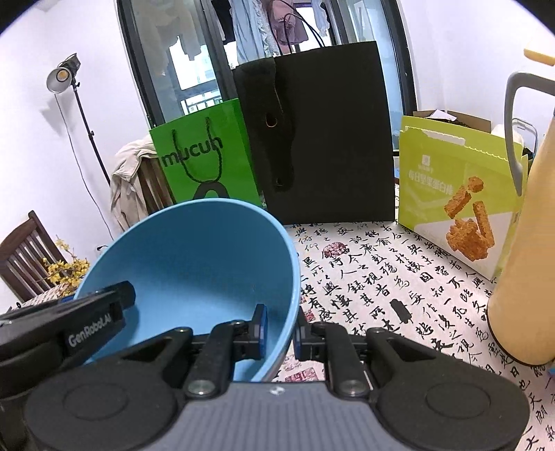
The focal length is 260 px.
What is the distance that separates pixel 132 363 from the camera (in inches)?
2.38

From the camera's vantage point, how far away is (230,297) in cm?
18.0

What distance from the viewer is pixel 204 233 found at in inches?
6.87

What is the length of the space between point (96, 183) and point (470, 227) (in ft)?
6.597

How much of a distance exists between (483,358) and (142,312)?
0.355 metres

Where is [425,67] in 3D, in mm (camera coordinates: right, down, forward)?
(1473, -1836, 1770)

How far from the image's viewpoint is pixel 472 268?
1.045ft

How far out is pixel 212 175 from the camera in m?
0.490

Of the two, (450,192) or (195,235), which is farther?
(450,192)

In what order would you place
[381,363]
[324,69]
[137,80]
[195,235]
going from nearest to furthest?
1. [381,363]
2. [195,235]
3. [324,69]
4. [137,80]

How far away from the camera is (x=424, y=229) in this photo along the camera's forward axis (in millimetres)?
400

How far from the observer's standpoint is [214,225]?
170 mm

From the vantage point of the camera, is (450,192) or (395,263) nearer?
(450,192)

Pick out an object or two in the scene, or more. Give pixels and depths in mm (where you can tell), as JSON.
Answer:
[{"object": "cloth", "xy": [389, 284], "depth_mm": 353}, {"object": "yellow jug", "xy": [527, 250]}]

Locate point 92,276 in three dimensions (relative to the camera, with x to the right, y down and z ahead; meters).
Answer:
(-0.126, 0.017, 0.141)

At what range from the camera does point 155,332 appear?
0.539ft

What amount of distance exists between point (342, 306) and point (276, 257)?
0.775 ft

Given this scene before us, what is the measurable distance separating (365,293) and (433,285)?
10.6 cm
